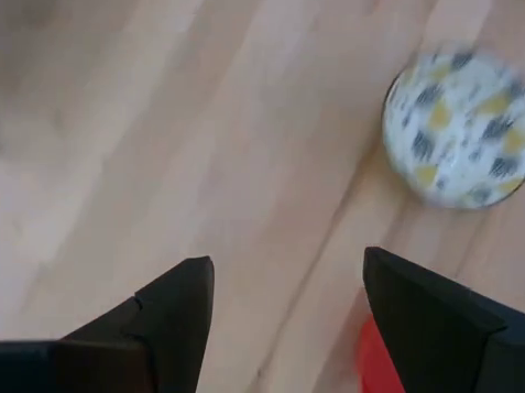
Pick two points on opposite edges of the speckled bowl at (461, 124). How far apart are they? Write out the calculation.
Actual size ≈ 11.8 cm
Edges: (462, 48), (462, 207)
Size in the image = 207 − 48 = 159 px
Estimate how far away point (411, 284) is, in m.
0.079
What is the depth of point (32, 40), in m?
0.296
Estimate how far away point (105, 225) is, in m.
0.286
